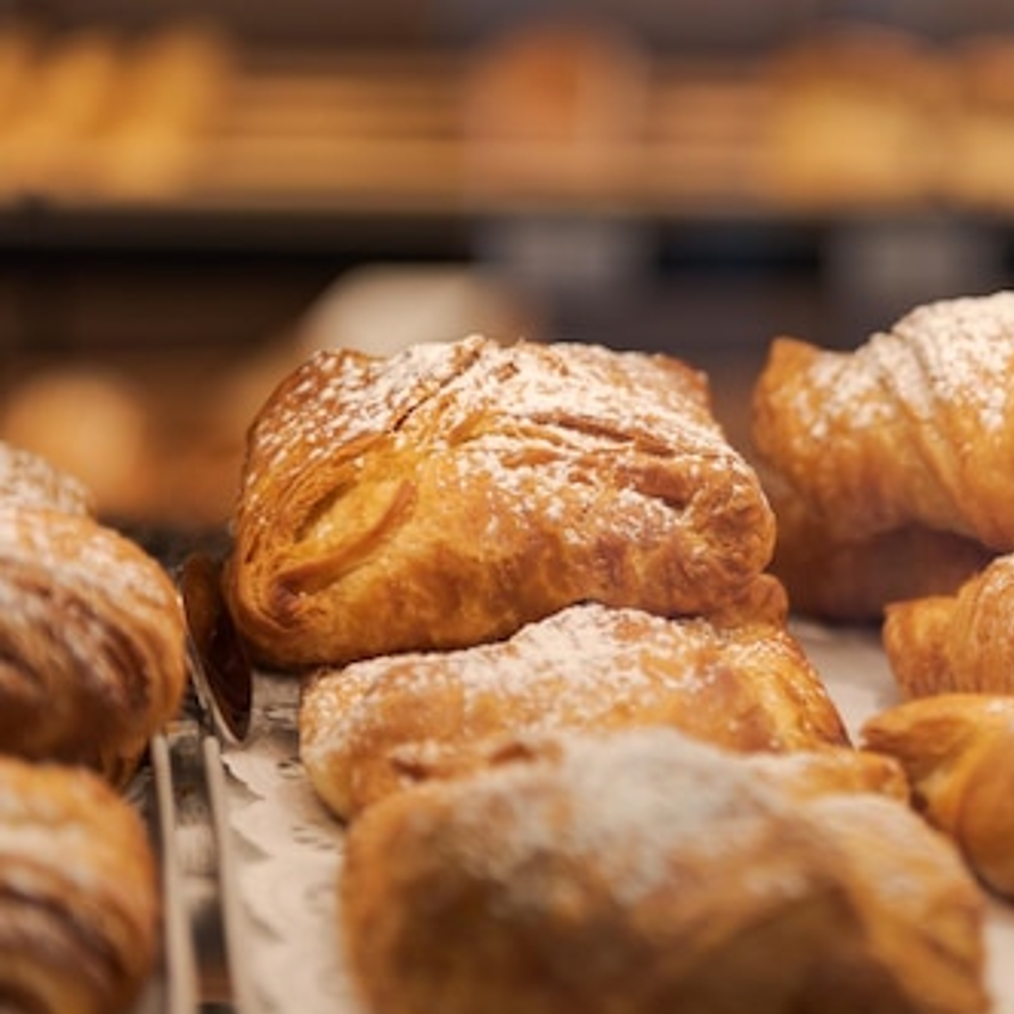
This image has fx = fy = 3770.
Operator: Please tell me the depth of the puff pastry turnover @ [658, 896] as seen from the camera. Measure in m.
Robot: 0.590 metres.
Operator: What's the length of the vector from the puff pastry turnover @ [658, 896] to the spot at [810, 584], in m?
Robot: 0.282 metres.
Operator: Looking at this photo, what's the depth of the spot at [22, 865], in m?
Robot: 0.585 metres.
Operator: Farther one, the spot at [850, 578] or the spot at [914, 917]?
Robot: The spot at [850, 578].
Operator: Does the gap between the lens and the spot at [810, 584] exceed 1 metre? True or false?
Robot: False.
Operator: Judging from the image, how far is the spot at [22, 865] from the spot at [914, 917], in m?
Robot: 0.140 metres.
